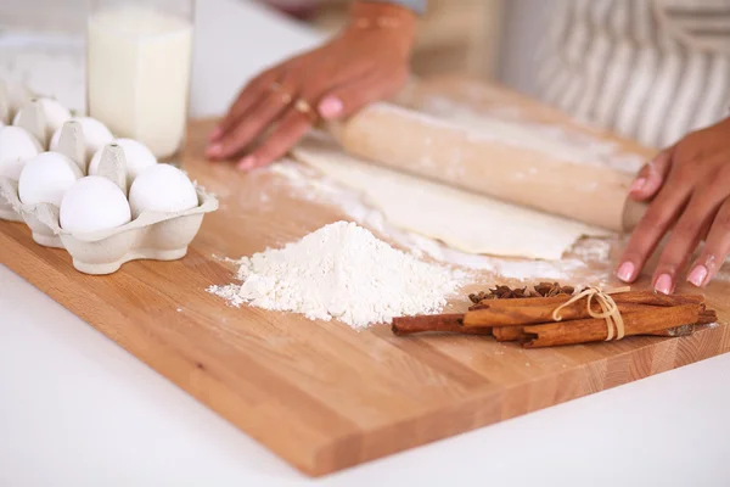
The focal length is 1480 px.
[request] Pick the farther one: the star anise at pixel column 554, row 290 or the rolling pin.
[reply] The rolling pin
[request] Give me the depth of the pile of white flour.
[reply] 0.920 metres
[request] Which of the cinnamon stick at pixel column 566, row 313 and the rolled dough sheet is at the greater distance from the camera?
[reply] The rolled dough sheet
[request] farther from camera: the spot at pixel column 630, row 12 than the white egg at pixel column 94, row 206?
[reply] Yes
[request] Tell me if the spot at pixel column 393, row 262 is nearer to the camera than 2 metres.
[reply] Yes
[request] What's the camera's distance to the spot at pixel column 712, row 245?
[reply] 1.009 metres
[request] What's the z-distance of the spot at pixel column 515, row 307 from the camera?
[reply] 0.906 metres
